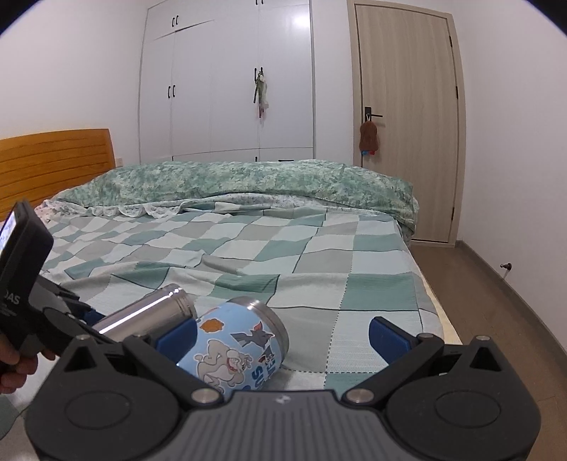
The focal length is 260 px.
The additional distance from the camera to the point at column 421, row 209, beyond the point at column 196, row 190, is 0.95 meters.
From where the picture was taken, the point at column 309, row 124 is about 1.86 meters away.
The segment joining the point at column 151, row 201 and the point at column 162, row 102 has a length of 1.70 meters.
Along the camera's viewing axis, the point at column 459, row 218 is 1.83 meters out.
